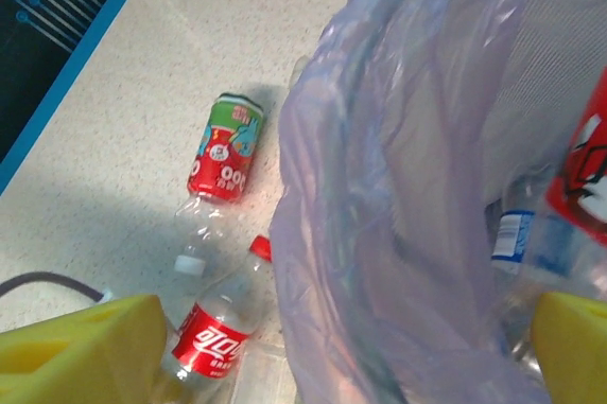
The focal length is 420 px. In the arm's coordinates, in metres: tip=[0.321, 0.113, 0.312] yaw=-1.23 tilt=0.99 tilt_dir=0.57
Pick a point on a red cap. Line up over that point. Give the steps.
Red cap: at (260, 246)
Where the gripper would land: (463, 363)
Gap right in the image: about -0.185 m
Gap up in the image: about 0.111 m
Image right, in the arm's axes = (cos(yaw), sin(yaw)) = (cos(-1.23), sin(-1.23)) = (0.334, -0.942)
Image up, in the arm's axes = (-sin(yaw), cos(yaw)) = (0.942, 0.334)
Move = gap right * image right + gap up * image up = -0.185 * (0.334, -0.942) + 0.111 * (0.942, 0.334) = (0.043, 0.211) m
New position = tip + move = (0.321, 0.113) + (0.043, 0.211) = (0.364, 0.324) m
Distance to move = sqrt(0.043^2 + 0.211^2) = 0.215 m
Already lined up (within 0.02 m)? 0.215 >= 0.02, so no
